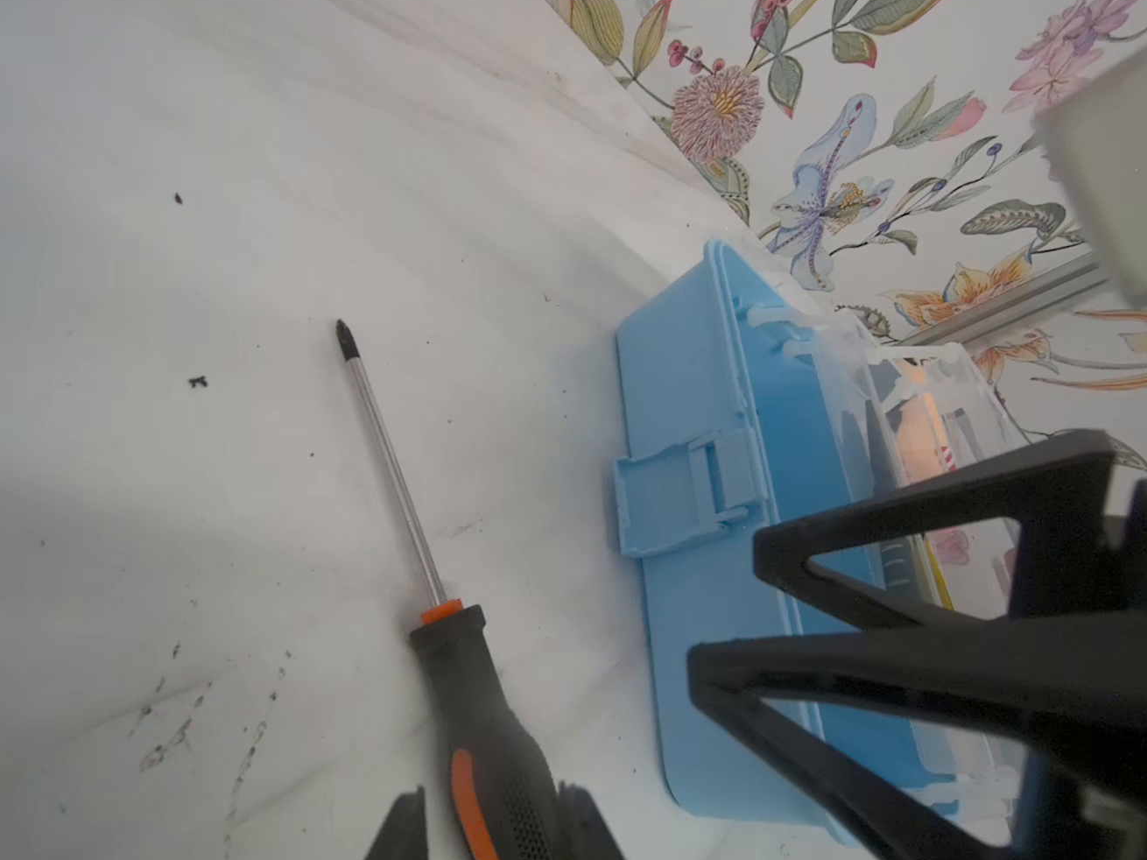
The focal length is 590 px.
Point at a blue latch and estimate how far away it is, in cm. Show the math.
Pixel: (687, 492)
Edges: (617, 512), (760, 471)
Size in the image = √((760 - 617)² + (512 - 471)²) = 149 px
Actual size ≈ 6.8 cm
Depth = focal length × actual size / size in the image = 590 × 6.8 / 149 = 26.9 cm
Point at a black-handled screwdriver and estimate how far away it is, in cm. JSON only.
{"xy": [500, 773], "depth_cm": 16.9}
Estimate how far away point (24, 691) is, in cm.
12.9
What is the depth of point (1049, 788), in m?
0.092
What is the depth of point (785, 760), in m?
0.125
